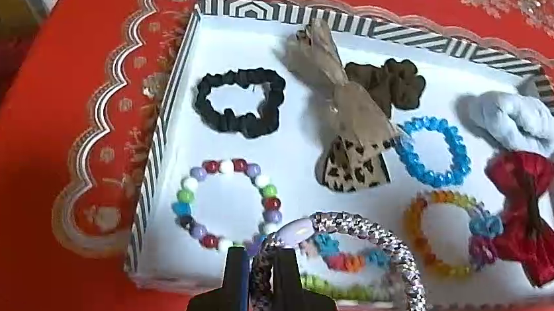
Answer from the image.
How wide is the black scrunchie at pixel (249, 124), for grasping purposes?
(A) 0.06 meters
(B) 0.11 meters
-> (A) 0.06 meters
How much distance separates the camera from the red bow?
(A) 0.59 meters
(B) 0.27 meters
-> (B) 0.27 meters
